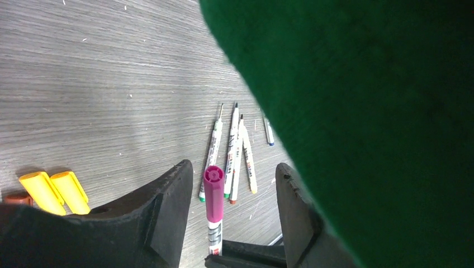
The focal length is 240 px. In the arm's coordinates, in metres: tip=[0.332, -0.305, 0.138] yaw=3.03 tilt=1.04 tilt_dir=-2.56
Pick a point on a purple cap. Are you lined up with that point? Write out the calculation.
Purple cap: pixel (213, 187)
Going straight down, the gripper lands at: (130, 133)
Error right in the image ≈ -0.018 m, after correcting for the viewing angle (in raw pixels, the point is right of the landing spot)
Error up in the image ≈ -0.009 m
Image right, in the arm's axes = (cos(yaw), sin(yaw)) = (cos(3.03), sin(3.03)) = (-0.994, 0.111)
Image up, in the arm's axes = (-sin(yaw), cos(yaw)) = (-0.111, -0.994)
Move = error right × image right + error up × image up = -0.018 × (-0.994, 0.111) + (-0.009) × (-0.111, -0.994) = (0.019, 0.007) m
Target = tip + move = (0.332, -0.305) + (0.019, 0.007) = (0.351, -0.298) m
Length of the move = √(0.019² + 0.007²) = 0.02025 m
Lined up (within 0.02 m)? 0.02025 ≥ 0.02, so no
